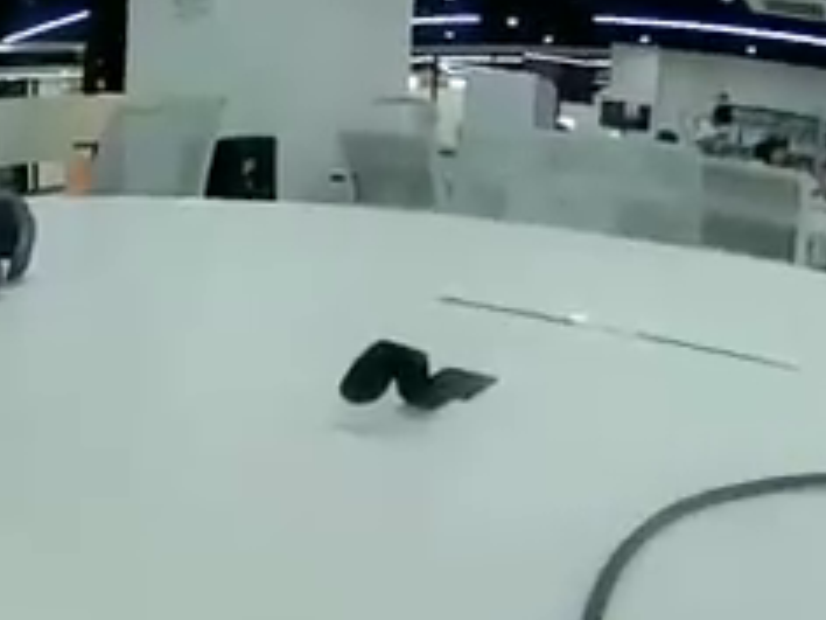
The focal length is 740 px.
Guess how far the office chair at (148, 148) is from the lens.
1.699 meters
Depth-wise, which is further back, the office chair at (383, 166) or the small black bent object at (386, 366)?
the office chair
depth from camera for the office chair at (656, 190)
1.240 meters
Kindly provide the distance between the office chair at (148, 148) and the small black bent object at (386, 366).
1.638 meters
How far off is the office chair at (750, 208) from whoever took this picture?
2.130 meters
